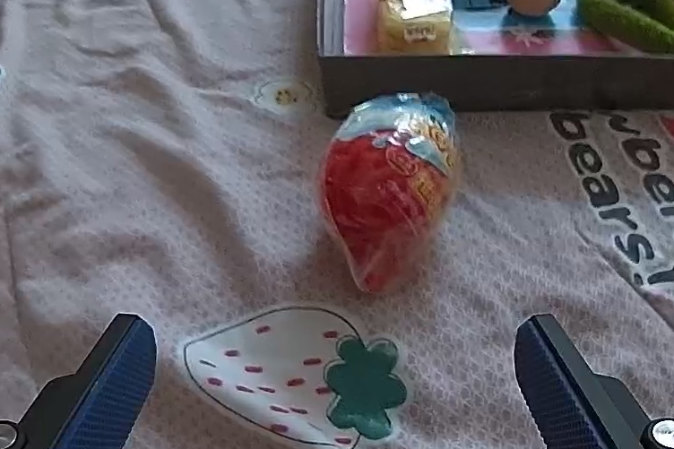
Question: The red egg at [384, 200]: how wide? Reply in plain English.
Answer: That'd be about 0.044 metres.

Question: Give me the direct distance from the tray at [564, 88] to the red egg at [384, 200]. Reply in plain English.
Answer: About 0.133 metres.

